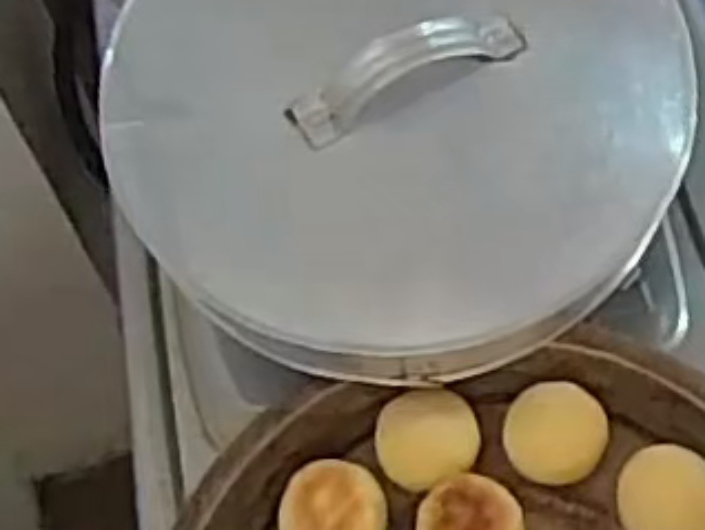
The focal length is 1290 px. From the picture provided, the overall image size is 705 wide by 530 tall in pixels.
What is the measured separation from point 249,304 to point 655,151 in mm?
184

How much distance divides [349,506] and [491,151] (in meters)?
0.157

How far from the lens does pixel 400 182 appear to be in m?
0.538

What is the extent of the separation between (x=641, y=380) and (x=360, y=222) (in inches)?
5.24

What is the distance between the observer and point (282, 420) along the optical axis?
533 millimetres

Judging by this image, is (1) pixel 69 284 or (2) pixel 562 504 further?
(1) pixel 69 284

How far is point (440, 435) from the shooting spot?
52.7cm

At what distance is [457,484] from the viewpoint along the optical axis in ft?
1.691

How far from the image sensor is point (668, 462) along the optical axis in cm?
51.1

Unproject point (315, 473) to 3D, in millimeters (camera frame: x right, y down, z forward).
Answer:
(-14, 83, 527)

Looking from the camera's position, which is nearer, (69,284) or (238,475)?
(238,475)

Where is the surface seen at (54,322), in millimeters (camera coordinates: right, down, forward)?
(-226, 43, 1015)

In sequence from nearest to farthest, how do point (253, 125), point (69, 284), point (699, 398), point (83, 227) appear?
point (699, 398), point (253, 125), point (83, 227), point (69, 284)

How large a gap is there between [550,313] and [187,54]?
0.200 metres

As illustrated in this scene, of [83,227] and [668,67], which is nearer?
[668,67]

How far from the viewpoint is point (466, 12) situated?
22.35 inches

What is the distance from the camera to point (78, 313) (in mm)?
1014

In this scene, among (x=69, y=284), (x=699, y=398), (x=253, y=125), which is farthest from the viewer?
(x=69, y=284)

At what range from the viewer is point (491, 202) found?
53.2 cm

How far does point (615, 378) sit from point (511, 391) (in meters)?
0.045

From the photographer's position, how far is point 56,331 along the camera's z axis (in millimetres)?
1020

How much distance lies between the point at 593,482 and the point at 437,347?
88 millimetres

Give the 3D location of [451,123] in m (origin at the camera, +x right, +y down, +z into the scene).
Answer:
(0.042, -0.061, 0.545)
